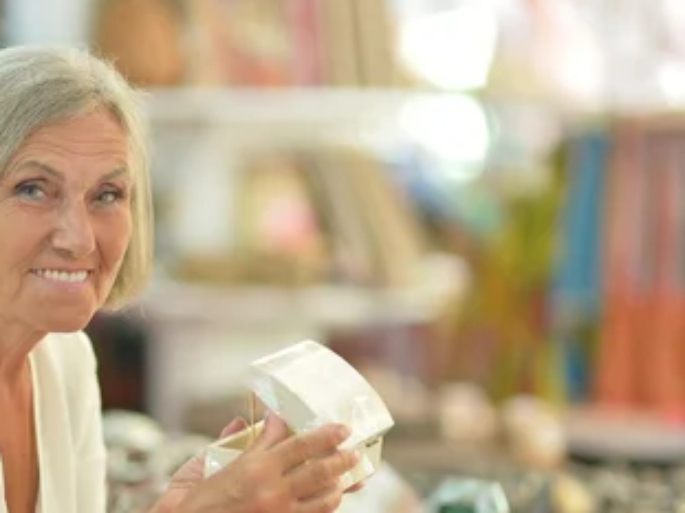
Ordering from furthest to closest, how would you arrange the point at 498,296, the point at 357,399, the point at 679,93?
the point at 498,296 → the point at 679,93 → the point at 357,399

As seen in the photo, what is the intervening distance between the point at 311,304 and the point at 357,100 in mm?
654

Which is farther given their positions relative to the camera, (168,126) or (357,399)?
(168,126)

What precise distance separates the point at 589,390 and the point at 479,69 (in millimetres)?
1151

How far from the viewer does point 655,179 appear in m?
5.69

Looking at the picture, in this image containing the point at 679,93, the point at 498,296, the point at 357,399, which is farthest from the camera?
the point at 498,296

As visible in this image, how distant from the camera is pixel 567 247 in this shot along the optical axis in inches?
228

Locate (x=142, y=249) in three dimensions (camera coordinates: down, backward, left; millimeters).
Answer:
(-8, -1921, 227)

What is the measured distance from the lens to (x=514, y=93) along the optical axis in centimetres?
554

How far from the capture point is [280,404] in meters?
1.52

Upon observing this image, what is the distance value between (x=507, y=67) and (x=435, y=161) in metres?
1.13

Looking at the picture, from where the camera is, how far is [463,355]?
6.21m

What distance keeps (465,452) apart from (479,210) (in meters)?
2.29

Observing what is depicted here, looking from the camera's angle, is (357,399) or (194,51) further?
(194,51)

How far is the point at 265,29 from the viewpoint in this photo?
5188mm

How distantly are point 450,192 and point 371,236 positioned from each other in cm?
131

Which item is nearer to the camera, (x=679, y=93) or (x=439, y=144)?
(x=679, y=93)

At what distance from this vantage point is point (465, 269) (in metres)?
6.31

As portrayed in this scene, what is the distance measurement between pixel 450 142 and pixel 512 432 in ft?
6.46

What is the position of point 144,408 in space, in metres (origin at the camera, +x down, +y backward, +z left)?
(0.50, -5.53, 0.65)

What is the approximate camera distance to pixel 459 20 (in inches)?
232

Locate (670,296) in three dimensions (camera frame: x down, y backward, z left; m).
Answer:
(0.13, -5.62, -1.07)

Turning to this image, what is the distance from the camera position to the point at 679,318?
5604 millimetres
